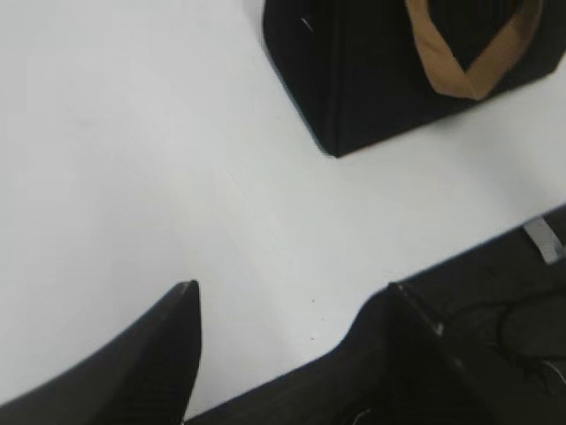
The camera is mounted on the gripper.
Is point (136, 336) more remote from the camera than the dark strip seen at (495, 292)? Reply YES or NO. NO.
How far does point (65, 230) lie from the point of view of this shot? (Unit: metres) Roughly 0.356 metres.
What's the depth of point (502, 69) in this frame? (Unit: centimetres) Roughly 34.1 centimetres.
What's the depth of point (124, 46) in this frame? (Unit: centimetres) Roughly 44.4 centimetres.
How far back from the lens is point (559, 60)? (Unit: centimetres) Roughly 40.8 centimetres.
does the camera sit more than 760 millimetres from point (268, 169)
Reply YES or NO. NO.
